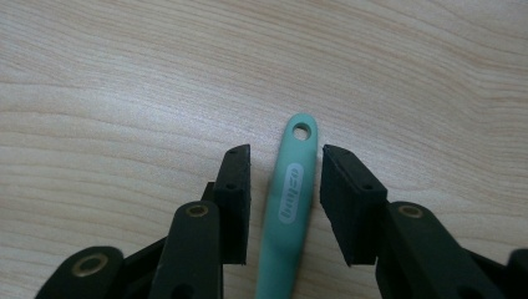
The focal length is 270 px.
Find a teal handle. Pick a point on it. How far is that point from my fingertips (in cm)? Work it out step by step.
Where the fingertips would meet: pixel (284, 170), depth ≈ 11.2 cm
Teal handle: pixel (288, 204), depth ≈ 11.2 cm
Ahead = object depth - fingertip depth = 11.2 - 11.2 = 0.0 cm
Right of the fingertips ≈ 0.1 cm
Down from the fingertips ≈ 1.4 cm
Straight-line distance = √(ahead² + right² + down²) = √(0.0² + 0.1² + 1.4²) = 1.4 cm
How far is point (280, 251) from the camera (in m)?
0.109
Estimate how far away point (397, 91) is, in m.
0.124
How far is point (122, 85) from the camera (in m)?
0.127
